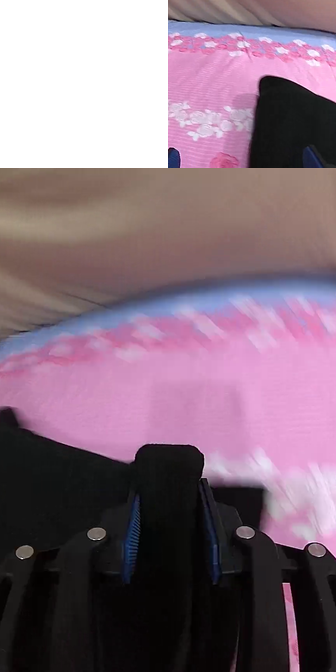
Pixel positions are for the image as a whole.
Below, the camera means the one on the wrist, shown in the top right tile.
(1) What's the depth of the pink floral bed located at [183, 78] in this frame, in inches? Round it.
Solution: 14 in.
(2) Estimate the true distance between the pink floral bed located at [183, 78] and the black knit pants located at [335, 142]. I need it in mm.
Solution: 300 mm.
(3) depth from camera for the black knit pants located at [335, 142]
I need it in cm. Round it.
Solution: 20 cm.
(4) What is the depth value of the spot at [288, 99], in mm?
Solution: 250 mm.
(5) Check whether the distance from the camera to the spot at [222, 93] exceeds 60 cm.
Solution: No.
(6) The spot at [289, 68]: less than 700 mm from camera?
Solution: Yes.
